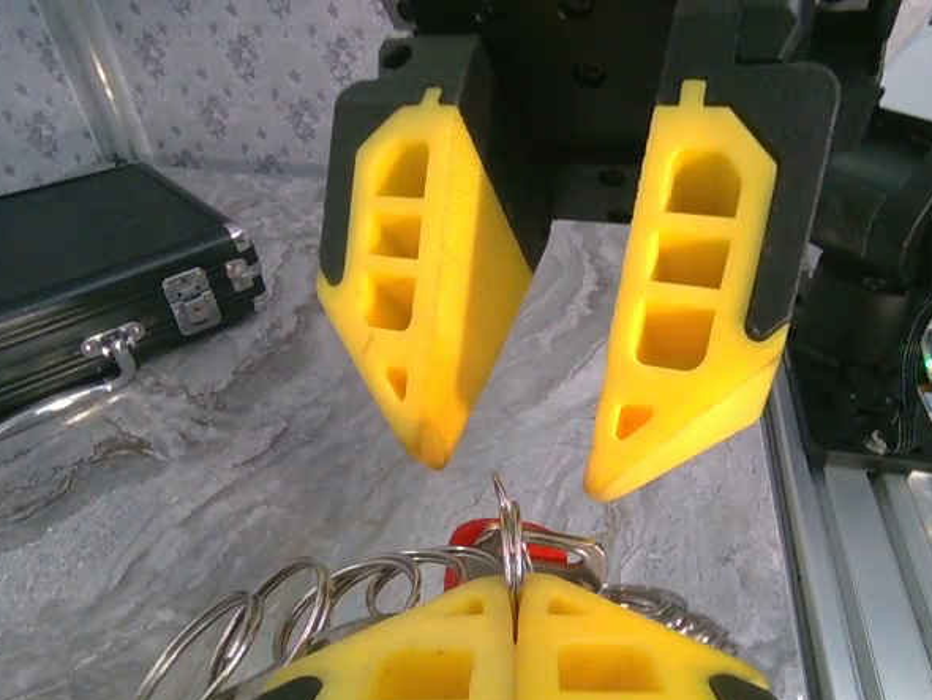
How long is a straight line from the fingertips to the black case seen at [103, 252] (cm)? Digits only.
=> 40.4
